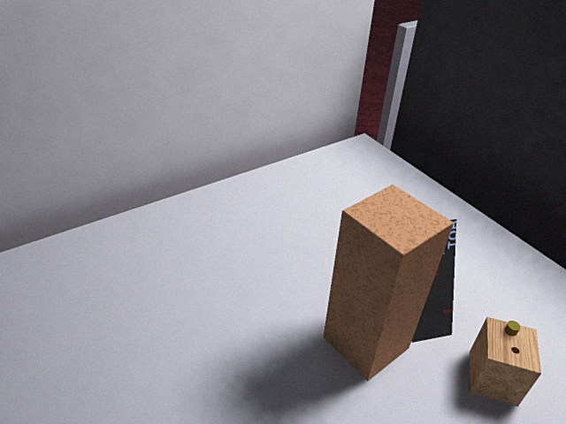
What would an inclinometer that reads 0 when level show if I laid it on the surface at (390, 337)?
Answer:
90°.
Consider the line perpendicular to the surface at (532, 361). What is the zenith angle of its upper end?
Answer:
0°.
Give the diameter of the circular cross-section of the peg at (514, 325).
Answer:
15 millimeters.
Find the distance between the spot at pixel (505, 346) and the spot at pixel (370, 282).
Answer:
204 millimeters.
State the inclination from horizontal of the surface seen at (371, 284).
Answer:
90°.
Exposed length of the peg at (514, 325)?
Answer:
12 millimeters.
